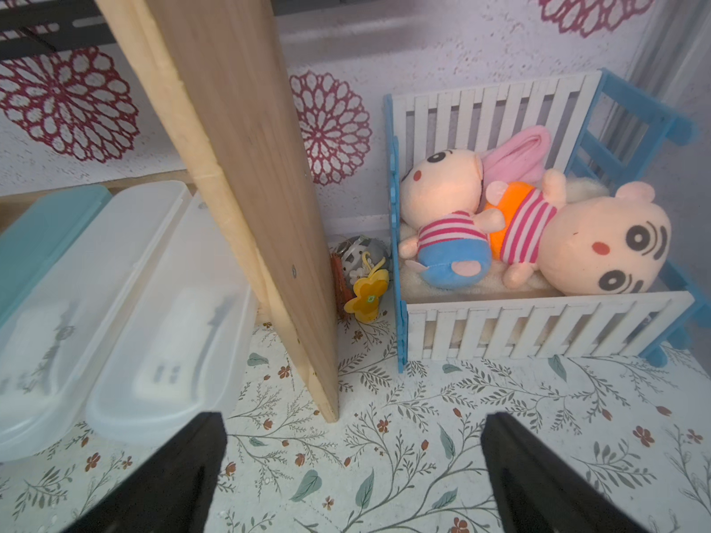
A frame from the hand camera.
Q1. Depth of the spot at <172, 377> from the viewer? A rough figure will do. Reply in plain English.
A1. In this image, the depth of the spot at <172, 377> is roughly 15 cm.

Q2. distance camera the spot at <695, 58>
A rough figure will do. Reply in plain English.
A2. From the lens, the spot at <695, 58> is about 35 cm away.

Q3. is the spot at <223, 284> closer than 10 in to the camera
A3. yes

